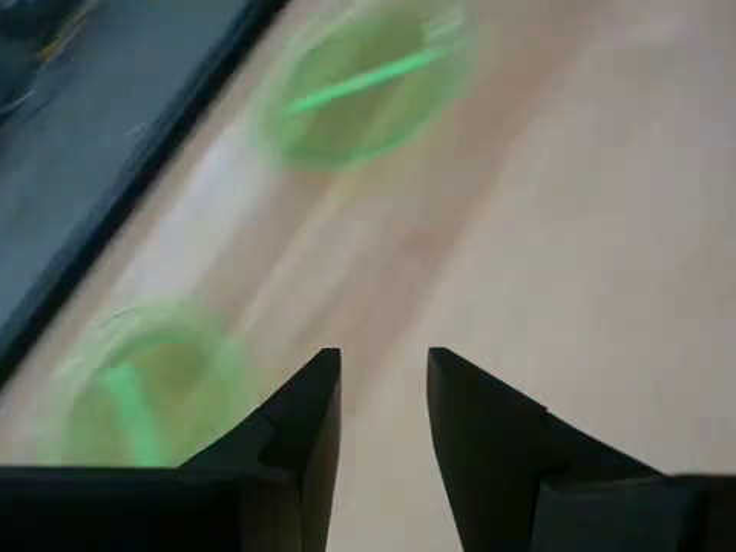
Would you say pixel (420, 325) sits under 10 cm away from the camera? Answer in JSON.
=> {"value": false}
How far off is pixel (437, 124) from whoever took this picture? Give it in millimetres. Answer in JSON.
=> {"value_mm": 303}
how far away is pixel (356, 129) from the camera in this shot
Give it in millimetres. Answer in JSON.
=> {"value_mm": 323}
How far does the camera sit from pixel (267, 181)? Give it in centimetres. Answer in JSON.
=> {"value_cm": 33}
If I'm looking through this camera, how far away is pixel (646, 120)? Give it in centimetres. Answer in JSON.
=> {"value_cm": 26}
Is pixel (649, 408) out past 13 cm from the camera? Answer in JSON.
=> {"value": true}
